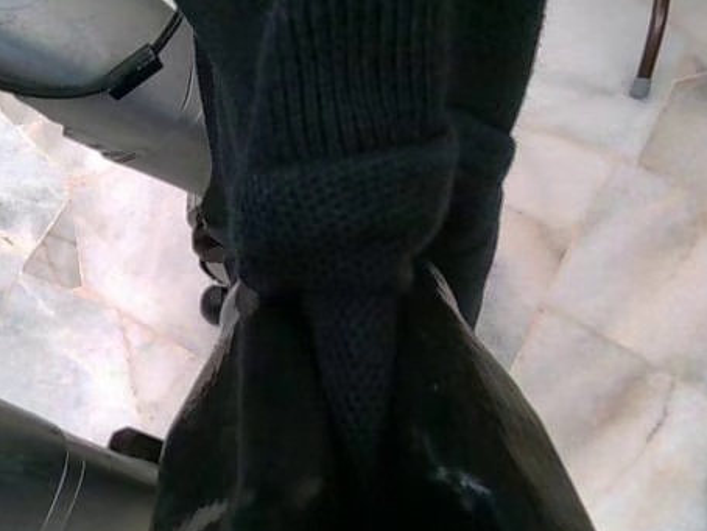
> Is the separation between the spot at (371, 94) and the camera under 10 centimetres? True or false?
True
> Camera-to-spot at (637, 120) range?
100.4 centimetres
> Give me the range from the camera to the spot at (673, 126).
100.0 centimetres
